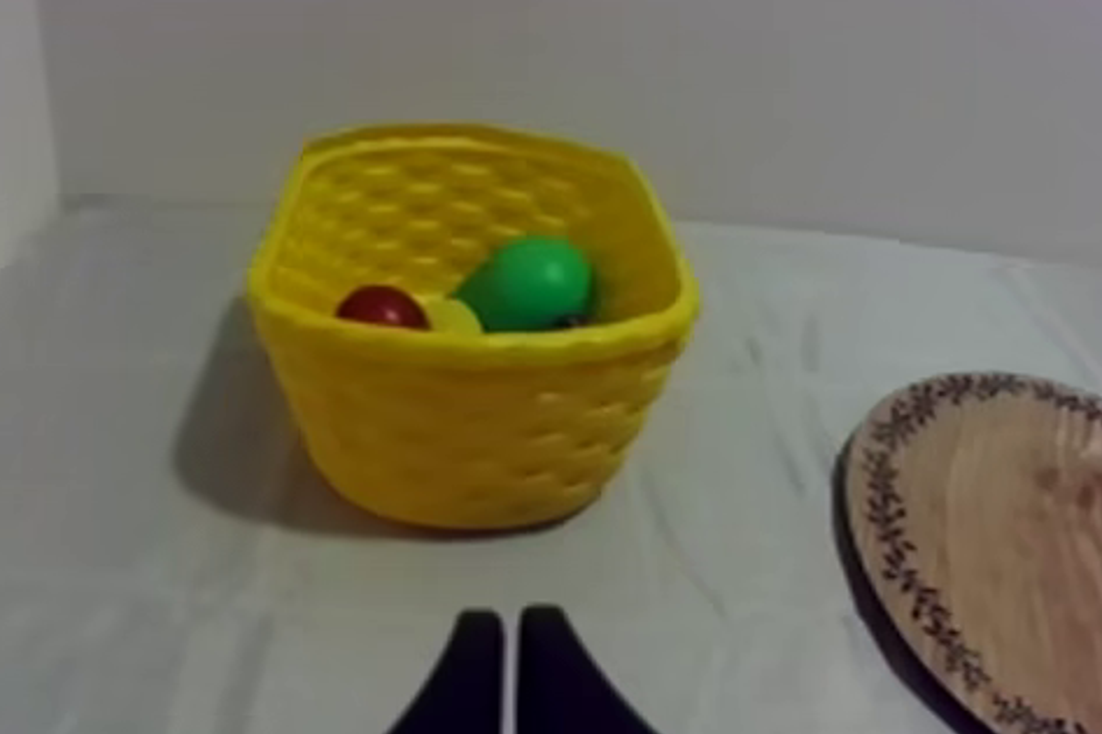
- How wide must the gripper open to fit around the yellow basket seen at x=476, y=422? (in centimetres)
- 16.8 centimetres
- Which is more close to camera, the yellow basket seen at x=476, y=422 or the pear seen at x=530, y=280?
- the yellow basket
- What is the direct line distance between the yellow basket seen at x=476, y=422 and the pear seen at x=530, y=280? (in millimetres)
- 147 millimetres
